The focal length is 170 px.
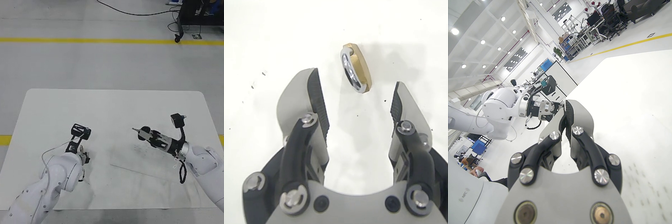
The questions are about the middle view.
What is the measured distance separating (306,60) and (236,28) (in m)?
0.093

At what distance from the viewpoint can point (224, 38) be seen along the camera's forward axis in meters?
0.205

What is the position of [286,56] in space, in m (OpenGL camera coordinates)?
(-0.055, 0.062, -0.191)

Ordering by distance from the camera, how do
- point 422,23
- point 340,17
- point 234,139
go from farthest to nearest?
point 234,139, point 340,17, point 422,23

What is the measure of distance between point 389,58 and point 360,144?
102mm

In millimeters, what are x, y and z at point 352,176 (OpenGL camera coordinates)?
(21, -79, -221)

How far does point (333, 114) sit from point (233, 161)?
16.9cm

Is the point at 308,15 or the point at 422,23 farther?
the point at 308,15

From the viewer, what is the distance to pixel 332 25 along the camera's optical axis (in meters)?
0.166

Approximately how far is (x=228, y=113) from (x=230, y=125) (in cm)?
1.8

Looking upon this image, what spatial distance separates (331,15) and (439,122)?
0.158 m

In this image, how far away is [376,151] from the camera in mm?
200

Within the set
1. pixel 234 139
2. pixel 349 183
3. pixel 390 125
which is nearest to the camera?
pixel 390 125

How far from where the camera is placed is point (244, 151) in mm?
255

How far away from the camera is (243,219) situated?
310mm

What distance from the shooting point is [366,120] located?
19.0 cm

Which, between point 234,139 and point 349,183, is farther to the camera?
point 234,139

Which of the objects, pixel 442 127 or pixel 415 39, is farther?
pixel 442 127

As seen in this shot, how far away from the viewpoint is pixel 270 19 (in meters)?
0.182

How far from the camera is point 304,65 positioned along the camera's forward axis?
0.189 m

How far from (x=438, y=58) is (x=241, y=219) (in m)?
0.373

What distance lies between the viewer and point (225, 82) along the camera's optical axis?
0.737 ft

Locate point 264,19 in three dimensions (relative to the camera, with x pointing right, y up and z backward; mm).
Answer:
(-80, 102, -184)
